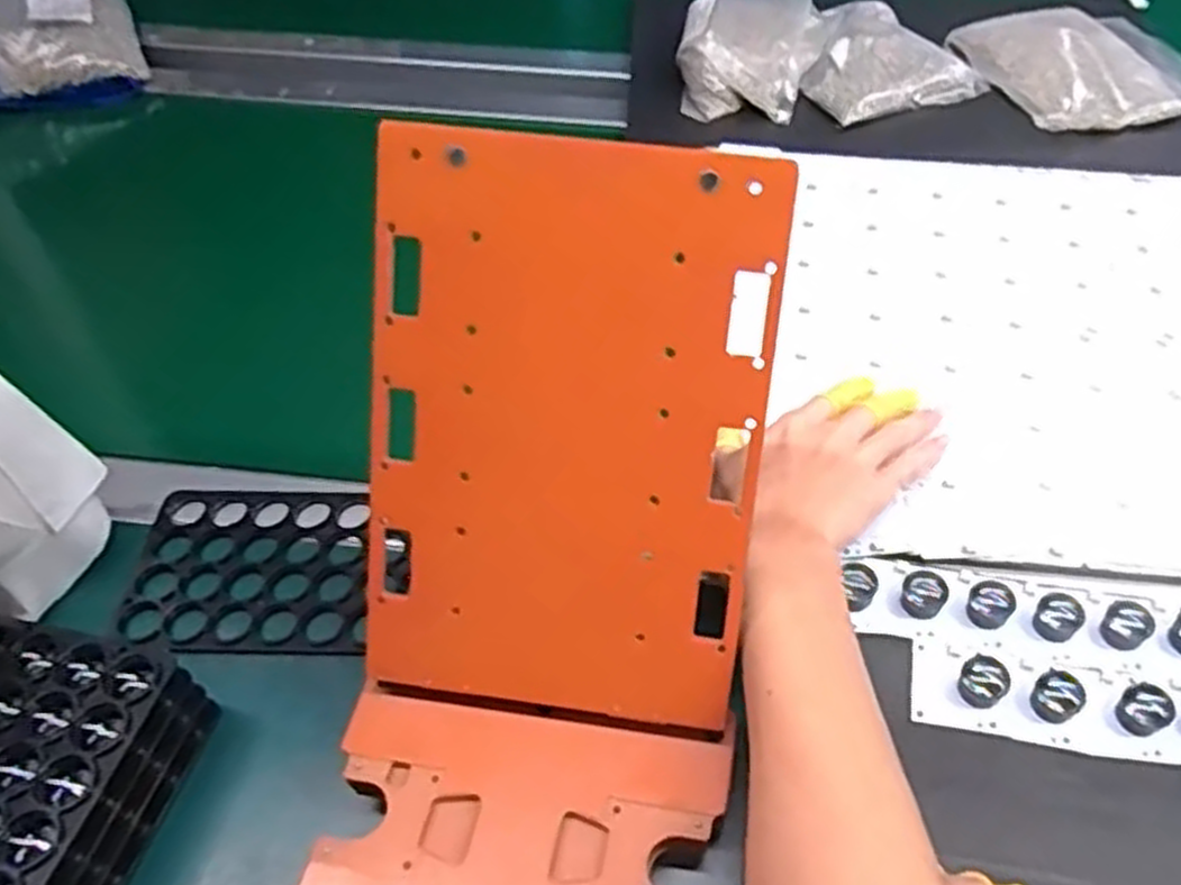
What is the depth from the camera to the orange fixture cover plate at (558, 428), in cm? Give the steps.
Edges: (588, 138), (592, 721)
True size parallel to the image plane ≈ 23.7 cm
Size in pixels = √((592 - 588)² + (721 - 138)²) = 583 px
Focal length ≈ 900 px
Depth = focal length · true size / size in pixels = 900 · 23.7 / 583 = 36.6 cm
